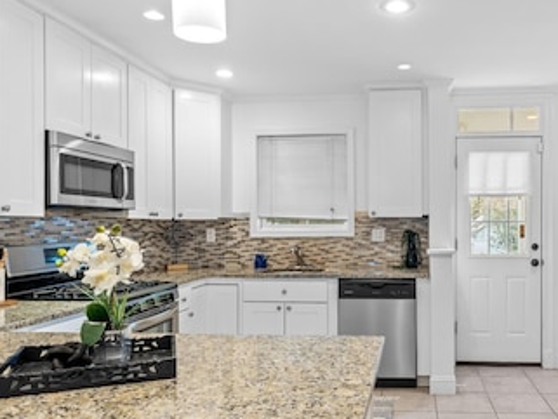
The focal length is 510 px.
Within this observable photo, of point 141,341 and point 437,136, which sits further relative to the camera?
point 437,136

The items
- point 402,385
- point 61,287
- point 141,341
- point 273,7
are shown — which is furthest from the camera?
point 402,385

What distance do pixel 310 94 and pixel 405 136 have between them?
1.03 m

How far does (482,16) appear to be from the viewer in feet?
8.78

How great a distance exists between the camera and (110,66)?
11.7 ft

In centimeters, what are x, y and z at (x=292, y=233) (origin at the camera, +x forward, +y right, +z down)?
(473, 16, 22)

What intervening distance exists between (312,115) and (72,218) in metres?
2.08

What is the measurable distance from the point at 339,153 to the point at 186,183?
4.33ft

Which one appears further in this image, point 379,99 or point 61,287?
point 379,99

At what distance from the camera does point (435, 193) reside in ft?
12.6

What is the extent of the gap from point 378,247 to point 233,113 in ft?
5.92

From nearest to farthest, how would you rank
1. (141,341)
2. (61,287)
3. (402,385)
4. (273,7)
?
(141,341)
(273,7)
(61,287)
(402,385)

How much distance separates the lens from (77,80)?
325cm

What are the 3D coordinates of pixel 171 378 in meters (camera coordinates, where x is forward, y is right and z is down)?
(1.38, -0.26, 0.43)

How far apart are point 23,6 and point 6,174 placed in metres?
0.85

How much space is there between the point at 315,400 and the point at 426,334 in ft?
9.80

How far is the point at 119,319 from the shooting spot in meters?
1.48

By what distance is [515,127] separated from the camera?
14.0 ft

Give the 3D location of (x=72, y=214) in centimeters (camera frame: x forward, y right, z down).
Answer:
(369, -129, 4)

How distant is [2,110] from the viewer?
272 centimetres

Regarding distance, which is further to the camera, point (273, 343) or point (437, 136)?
point (437, 136)

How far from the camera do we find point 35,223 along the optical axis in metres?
3.48

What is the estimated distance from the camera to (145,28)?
128 inches
